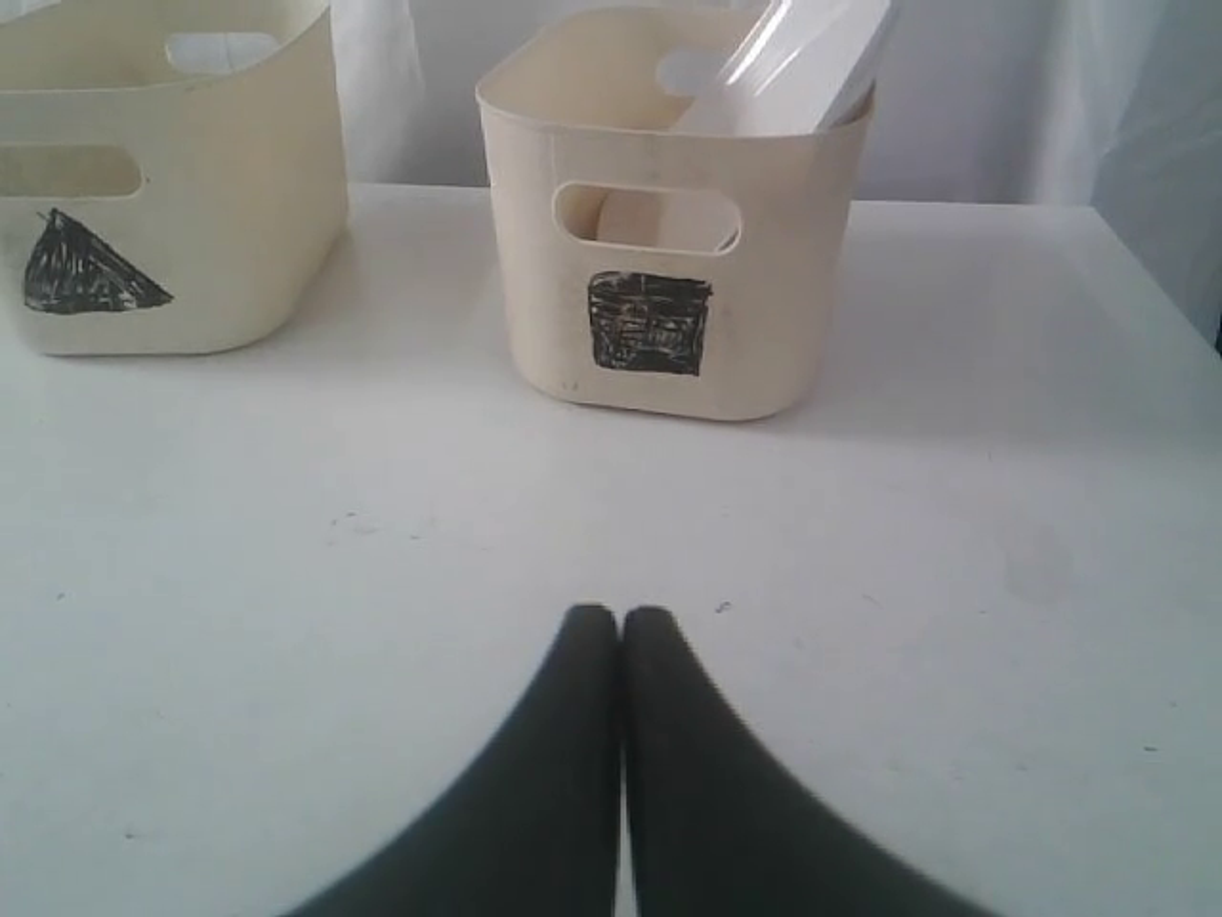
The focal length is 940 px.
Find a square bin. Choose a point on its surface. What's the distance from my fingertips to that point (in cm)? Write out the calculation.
Where the fingertips would meet: at (604, 668), depth ≈ 12.0 cm
Square bin: at (669, 287), depth ≈ 42.4 cm
Ahead = object depth − fingertip depth = 42.4 − 12.0 = 30.4 cm
Right of the fingertips ≈ 2.8 cm
Down from the fingertips ≈ -9.1 cm
Distance = √(ahead² + right² + down²) = √(30.4² + 2.8² + (-9.1)²) = 31.9 cm
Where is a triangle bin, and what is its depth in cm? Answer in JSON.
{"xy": [153, 191], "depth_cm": 48.1}
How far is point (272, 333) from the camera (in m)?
0.558
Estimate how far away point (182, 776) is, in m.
0.304
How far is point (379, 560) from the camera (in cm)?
38.9
